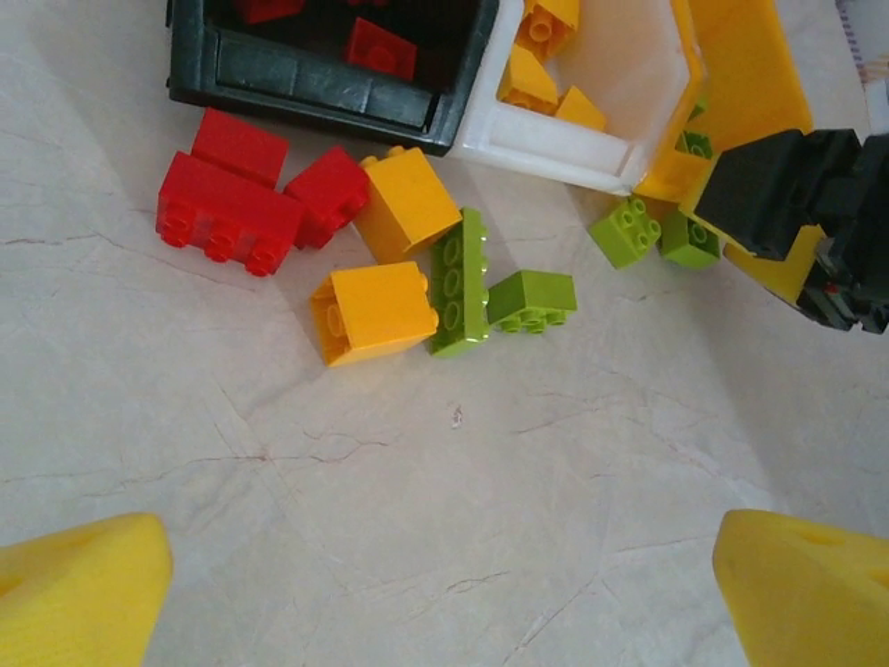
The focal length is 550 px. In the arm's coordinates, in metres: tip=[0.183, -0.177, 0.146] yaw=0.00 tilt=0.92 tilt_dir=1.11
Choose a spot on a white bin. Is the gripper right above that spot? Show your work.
White bin: pixel (611, 84)
Where the gripper would land: (259, 535)
Offset right in the picture ~ 0.164 m
Offset up in the picture ~ 0.245 m
Picture right, in the arm's axes = (cos(yaw), sin(yaw)) = (cos(0.00), sin(0.00)) = (1.000, 0.000)
Picture up, in the arm's axes = (-sin(yaw), cos(yaw)) = (0.000, 1.000)
Move = offset right * picture right + offset up * picture up = 0.164 * (1.000, 0.000) + 0.245 * (0.000, 1.000) = (0.164, 0.245) m
Target = tip + move = (0.183, -0.177) + (0.164, 0.245) = (0.347, 0.068) m
Distance to move = sqrt(0.164**2 + 0.245**2) = 0.295 m
Lined up (within 0.02 m)? 0.295 >= 0.02, so no
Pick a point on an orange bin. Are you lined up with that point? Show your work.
Orange bin: pixel (757, 84)
Where the gripper would land: (259, 535)
Offset right in the picture ~ 0.279 m
Offset up in the picture ~ 0.279 m
Picture right, in the arm's axes = (cos(yaw), sin(yaw)) = (cos(0.00), sin(0.00)) = (1.000, 0.000)
Picture up, in the arm's axes = (-sin(yaw), cos(yaw)) = (0.000, 1.000)
Move = offset right * picture right + offset up * picture up = 0.279 * (1.000, 0.000) + 0.279 * (0.000, 1.000) = (0.279, 0.279) m
Target = tip + move = (0.183, -0.177) + (0.279, 0.279) = (0.462, 0.102) m
Distance to move = sqrt(0.279**2 + 0.279**2) = 0.395 m
Lined up (within 0.02 m)? 0.395 >= 0.02, so no
